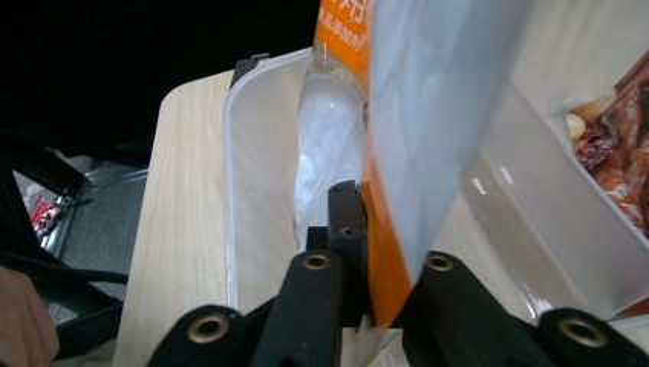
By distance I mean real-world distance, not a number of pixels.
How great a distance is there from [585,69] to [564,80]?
0.012 m

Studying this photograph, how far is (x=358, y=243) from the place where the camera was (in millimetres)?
79

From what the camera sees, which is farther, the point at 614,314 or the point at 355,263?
the point at 614,314

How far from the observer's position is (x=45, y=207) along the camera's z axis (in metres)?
1.127

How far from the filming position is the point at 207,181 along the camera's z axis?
0.257 meters

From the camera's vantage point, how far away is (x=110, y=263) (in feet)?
3.297

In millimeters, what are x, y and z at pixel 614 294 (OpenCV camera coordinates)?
(128, 48, 145)

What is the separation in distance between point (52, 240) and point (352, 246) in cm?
134.6

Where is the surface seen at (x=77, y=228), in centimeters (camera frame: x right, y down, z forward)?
(-82.4, 14.8, 110.3)

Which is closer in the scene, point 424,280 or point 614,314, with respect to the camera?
point 424,280

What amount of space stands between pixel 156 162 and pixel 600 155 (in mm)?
312

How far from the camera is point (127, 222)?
1078mm

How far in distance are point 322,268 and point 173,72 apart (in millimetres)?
913

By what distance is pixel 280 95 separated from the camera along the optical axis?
176 mm

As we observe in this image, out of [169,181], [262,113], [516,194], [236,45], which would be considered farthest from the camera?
[236,45]

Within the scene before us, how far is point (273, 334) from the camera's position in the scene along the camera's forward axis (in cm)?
5.3

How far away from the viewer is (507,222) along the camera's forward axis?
0.194m
